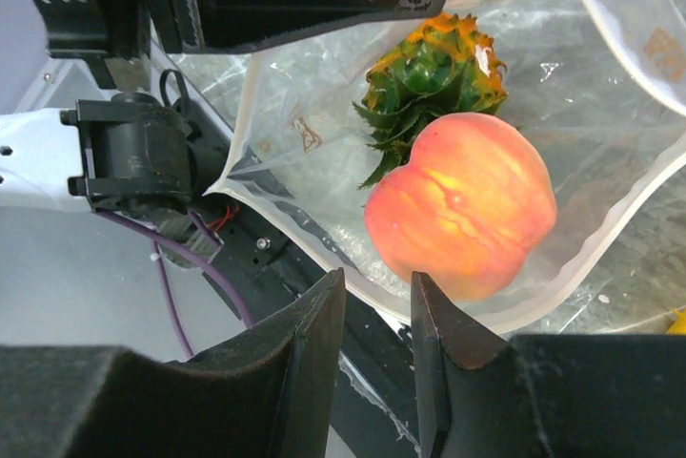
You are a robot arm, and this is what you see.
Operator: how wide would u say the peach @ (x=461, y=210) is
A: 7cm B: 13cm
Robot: A
